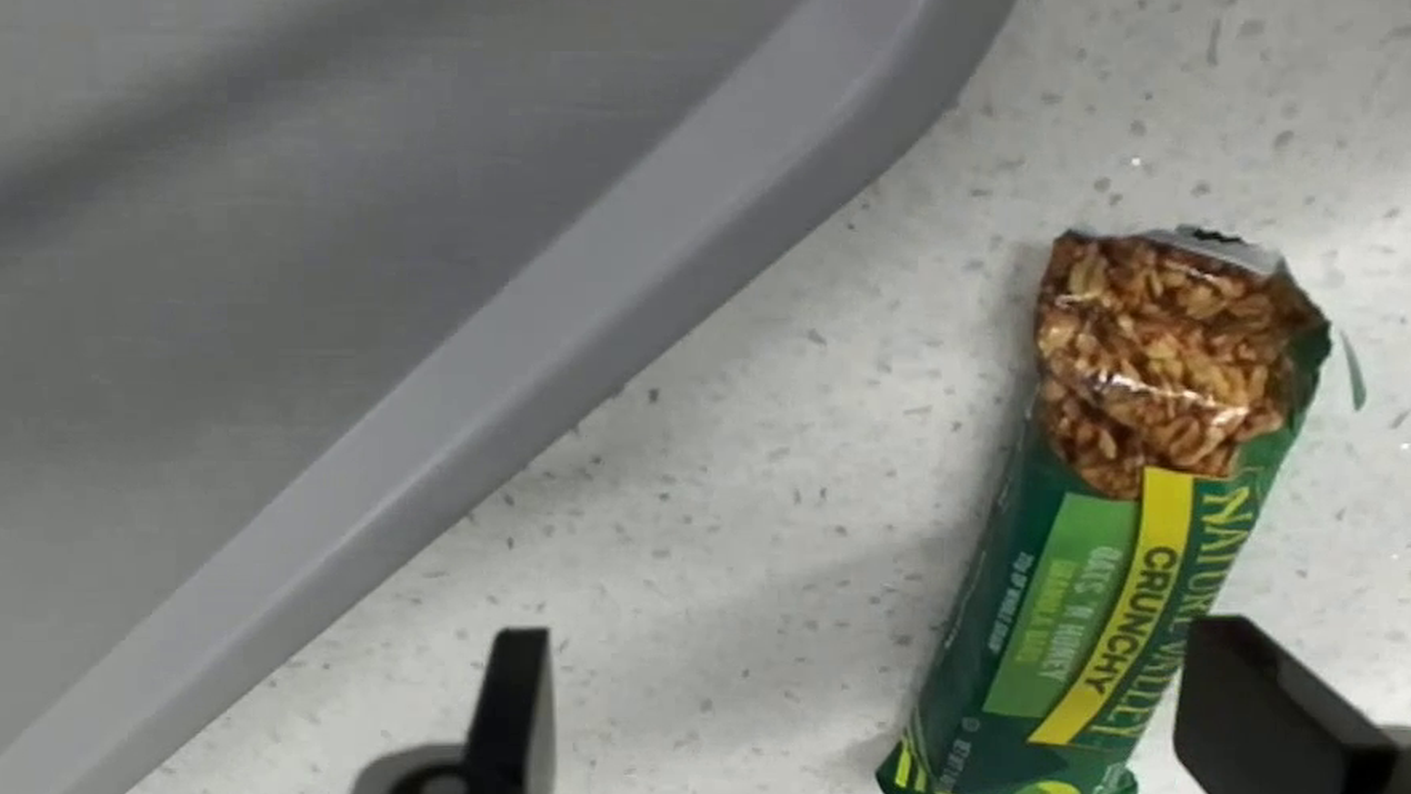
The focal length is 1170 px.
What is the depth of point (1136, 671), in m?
0.216
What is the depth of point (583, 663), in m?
0.251
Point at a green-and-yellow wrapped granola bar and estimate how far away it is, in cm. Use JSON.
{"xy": [1099, 553], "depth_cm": 20.0}
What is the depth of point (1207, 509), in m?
0.192
